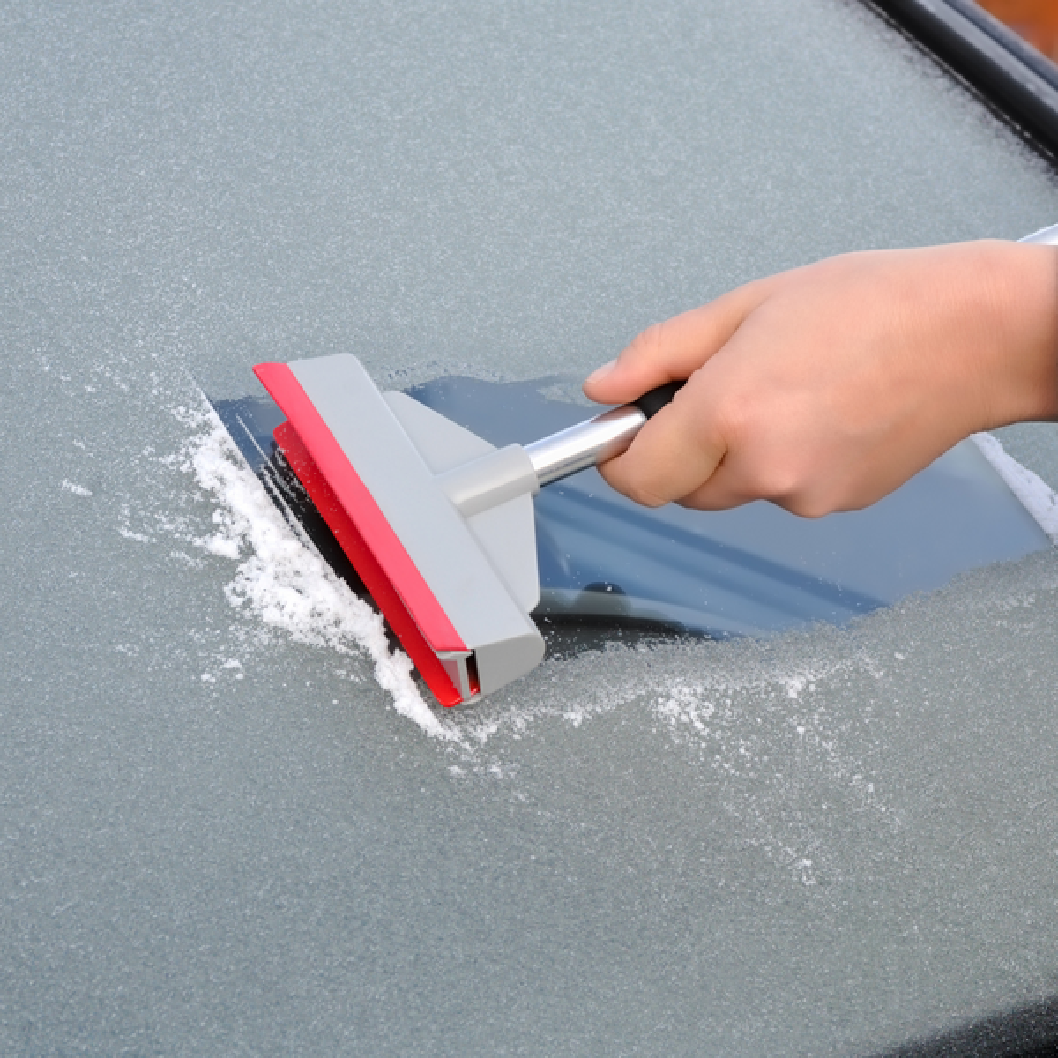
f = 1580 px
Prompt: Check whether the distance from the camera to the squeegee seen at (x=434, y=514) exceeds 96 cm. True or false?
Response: false

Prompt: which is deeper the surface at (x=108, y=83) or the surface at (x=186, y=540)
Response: surface at (x=108, y=83)

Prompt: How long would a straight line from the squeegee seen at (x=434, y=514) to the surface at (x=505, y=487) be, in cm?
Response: 2.4

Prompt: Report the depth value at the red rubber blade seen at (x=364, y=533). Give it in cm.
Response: 47.1

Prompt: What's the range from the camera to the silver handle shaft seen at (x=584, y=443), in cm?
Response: 50.0

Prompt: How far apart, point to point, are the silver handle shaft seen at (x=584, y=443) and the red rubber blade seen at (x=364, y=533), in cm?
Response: 7.8

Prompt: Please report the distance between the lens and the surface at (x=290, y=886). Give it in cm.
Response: 43.8

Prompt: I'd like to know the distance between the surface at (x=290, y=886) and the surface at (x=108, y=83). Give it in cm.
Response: 31.2

